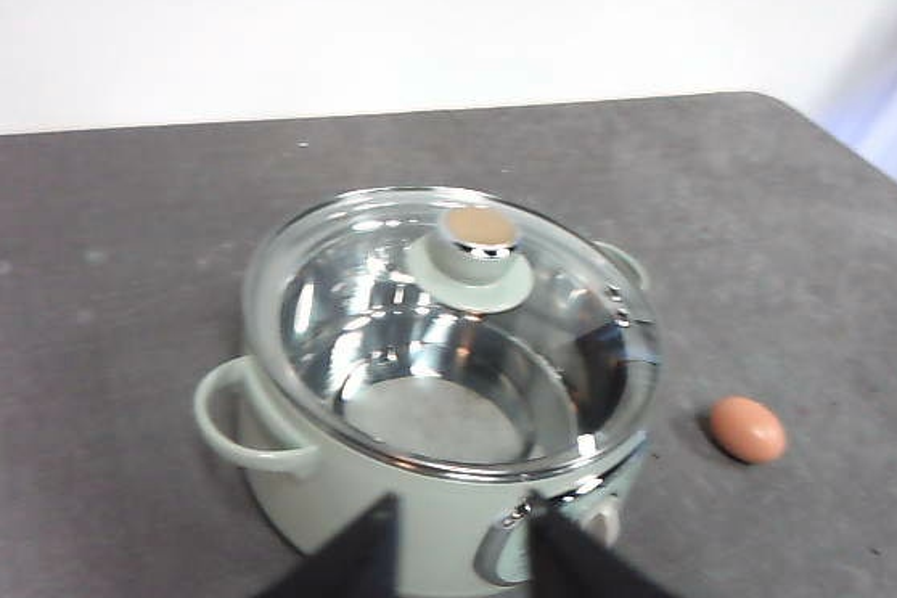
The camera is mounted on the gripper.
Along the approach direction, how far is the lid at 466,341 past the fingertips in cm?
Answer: 38.0 centimeters
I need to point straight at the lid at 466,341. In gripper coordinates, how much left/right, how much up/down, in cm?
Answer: right: 0.4 centimeters, then down: 9.3 centimeters
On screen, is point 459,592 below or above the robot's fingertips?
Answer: below
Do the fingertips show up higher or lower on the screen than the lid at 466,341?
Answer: lower
